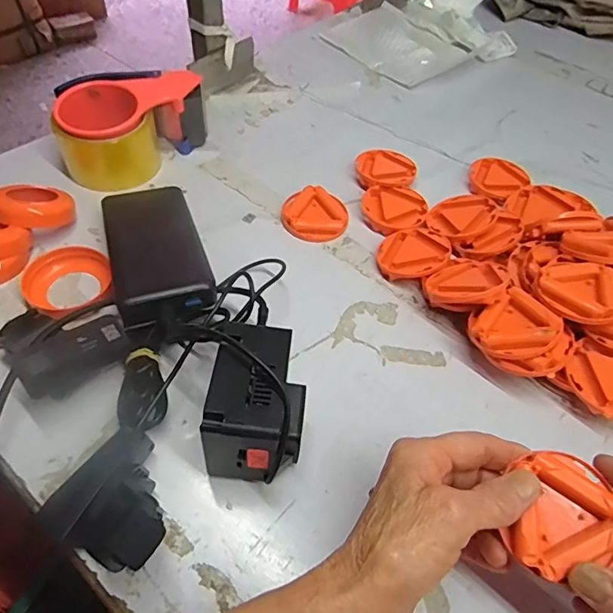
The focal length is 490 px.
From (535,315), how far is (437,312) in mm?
83

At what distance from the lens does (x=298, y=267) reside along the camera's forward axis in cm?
44.0

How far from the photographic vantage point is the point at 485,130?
2.006ft

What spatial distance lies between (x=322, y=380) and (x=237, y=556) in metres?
0.134

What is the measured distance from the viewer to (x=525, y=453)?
0.270 m

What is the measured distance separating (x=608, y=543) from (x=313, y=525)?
16.0cm

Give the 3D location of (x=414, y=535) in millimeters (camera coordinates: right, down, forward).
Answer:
(49, 103, 220)

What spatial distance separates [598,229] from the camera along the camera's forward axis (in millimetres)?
422

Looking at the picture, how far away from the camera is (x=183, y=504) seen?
30.7 centimetres

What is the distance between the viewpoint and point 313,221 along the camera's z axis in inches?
18.32

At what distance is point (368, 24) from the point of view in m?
0.750

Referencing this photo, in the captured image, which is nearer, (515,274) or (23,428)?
(23,428)

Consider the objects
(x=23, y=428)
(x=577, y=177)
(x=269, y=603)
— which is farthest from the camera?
(x=577, y=177)

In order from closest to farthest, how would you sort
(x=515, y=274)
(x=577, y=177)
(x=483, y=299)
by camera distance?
(x=483, y=299) → (x=515, y=274) → (x=577, y=177)

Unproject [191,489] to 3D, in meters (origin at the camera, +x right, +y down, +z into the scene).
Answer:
(-0.074, 0.117, 0.313)

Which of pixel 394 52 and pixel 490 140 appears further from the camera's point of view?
pixel 394 52

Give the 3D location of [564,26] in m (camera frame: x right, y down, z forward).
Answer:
(0.422, -0.459, 0.800)

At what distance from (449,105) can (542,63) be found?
0.214 metres

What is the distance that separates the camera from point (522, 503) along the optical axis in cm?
24.2

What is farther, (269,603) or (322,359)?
(322,359)

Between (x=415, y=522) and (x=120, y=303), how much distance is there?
24.3 centimetres

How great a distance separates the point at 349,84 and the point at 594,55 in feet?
1.363

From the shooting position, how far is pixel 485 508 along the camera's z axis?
0.231 m
